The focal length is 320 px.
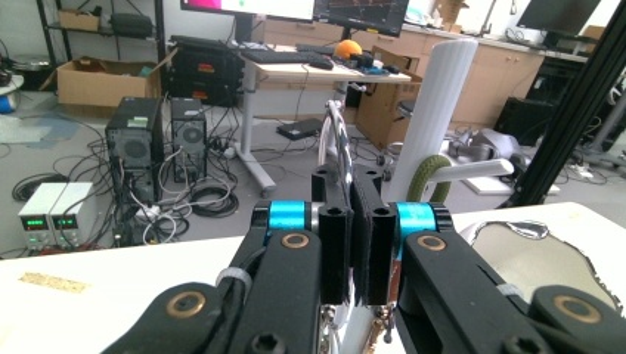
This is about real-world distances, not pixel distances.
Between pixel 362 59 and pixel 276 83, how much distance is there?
1.698 ft

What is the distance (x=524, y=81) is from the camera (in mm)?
3092

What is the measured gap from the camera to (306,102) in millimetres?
1932

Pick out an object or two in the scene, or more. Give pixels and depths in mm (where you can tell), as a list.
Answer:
- white post (434, 111): 161 mm
- ring (335, 139)

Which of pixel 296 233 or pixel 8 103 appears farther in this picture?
pixel 8 103

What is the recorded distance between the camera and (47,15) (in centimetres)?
223.9

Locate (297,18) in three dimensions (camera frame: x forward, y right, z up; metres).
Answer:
(1.549, -0.077, 0.769)

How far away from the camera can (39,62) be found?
7.464 ft

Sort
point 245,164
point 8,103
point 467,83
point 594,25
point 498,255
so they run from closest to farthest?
point 498,255, point 245,164, point 8,103, point 467,83, point 594,25

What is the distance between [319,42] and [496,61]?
67.49 inches

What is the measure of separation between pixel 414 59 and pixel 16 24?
9.670ft

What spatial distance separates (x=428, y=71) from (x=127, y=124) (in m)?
1.372

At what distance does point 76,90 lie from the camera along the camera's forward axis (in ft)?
6.354

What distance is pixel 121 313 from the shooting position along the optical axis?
27.8 centimetres

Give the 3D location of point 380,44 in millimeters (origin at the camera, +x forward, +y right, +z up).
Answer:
(2465, 515, 1019)

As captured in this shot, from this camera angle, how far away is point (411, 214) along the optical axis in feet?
0.273

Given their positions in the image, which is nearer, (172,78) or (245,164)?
(245,164)

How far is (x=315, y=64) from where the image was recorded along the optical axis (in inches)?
55.55
